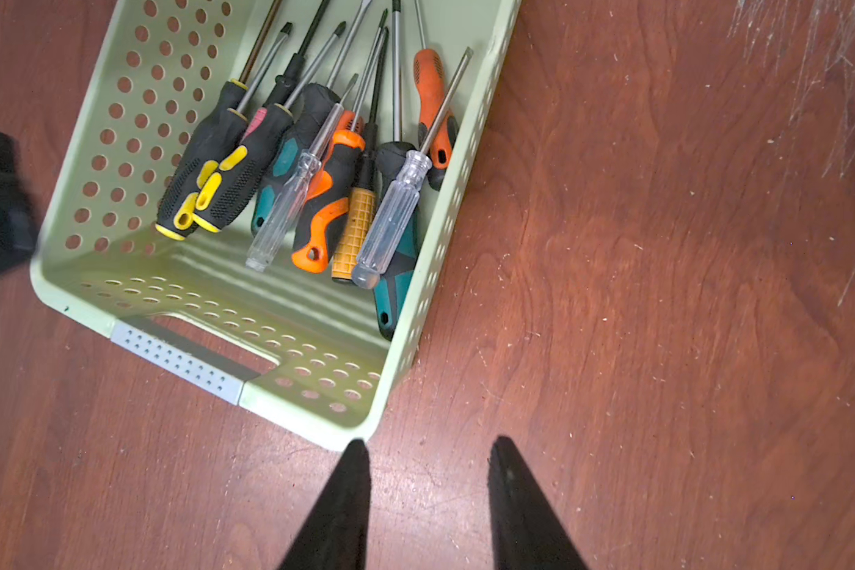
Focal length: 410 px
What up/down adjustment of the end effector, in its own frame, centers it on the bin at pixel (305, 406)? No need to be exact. 6 centimetres down.
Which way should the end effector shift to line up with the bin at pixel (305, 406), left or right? Left.
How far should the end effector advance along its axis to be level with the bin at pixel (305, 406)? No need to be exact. 7 centimetres.
